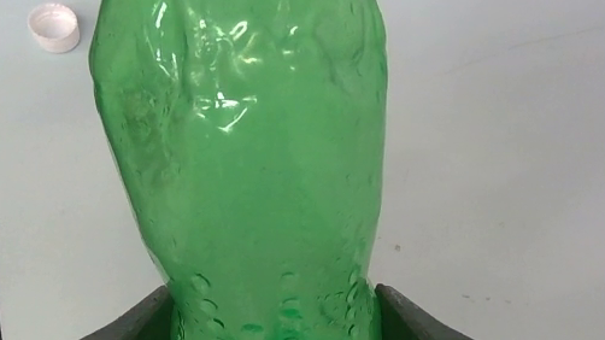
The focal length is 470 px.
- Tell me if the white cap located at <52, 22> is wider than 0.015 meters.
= Yep
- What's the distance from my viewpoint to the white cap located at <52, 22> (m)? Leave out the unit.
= 0.322
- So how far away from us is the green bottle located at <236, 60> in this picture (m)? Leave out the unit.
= 0.077
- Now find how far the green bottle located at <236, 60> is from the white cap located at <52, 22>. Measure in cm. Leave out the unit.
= 31.2
